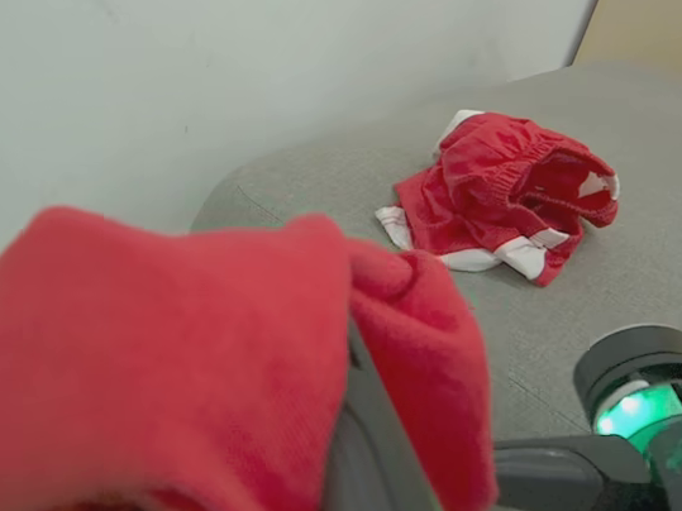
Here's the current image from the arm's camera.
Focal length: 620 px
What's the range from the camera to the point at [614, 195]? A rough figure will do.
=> ~503 mm.
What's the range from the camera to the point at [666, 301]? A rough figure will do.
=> ~509 mm.
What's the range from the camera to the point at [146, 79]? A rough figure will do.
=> ~719 mm.
